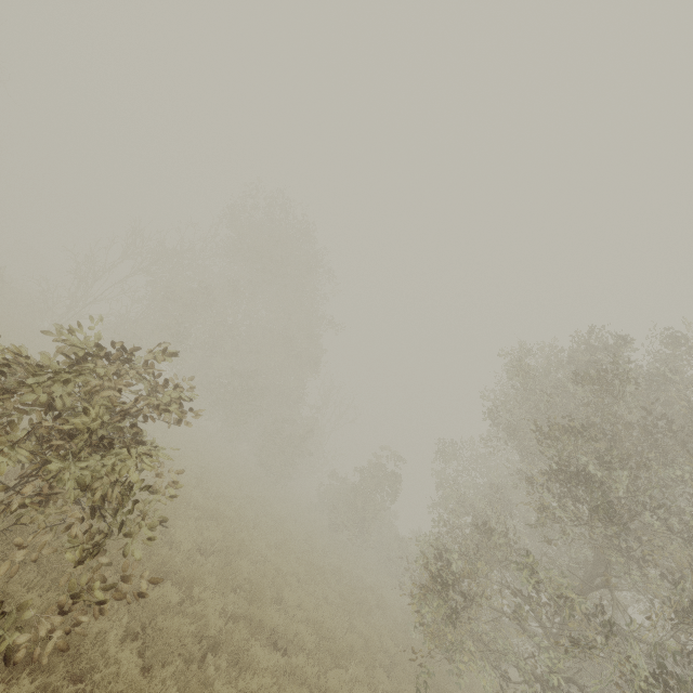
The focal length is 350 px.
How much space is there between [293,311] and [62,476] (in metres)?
24.6

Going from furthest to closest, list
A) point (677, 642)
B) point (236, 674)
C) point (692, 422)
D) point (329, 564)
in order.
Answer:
point (329, 564), point (692, 422), point (677, 642), point (236, 674)

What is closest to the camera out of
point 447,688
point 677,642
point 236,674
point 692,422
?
point 236,674

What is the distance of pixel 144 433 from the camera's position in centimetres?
574

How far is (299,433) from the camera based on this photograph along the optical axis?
24359 millimetres

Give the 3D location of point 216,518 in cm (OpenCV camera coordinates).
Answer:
(-425, 559, 1128)

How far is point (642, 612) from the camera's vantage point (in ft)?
25.6

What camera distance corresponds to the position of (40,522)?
4.01 metres

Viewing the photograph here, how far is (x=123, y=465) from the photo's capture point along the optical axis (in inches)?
164

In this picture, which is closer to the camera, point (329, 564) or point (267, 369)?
point (329, 564)

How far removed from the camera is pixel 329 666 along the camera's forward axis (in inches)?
294

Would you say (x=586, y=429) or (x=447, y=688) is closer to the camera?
(x=586, y=429)

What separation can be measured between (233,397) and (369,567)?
1319 centimetres

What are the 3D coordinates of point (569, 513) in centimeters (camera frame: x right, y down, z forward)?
(503, 379, 784)

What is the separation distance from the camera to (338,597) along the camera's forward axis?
1191 cm

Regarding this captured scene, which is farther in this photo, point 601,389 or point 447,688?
point 447,688

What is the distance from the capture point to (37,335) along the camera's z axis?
21406mm

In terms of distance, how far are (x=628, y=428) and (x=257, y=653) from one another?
30.3 ft

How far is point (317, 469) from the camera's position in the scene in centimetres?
3456

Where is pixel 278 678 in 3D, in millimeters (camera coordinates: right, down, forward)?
(-1218, 5971, 6234)

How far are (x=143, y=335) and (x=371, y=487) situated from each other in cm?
1793

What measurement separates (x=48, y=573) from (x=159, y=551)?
101 inches

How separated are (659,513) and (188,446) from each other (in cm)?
1981
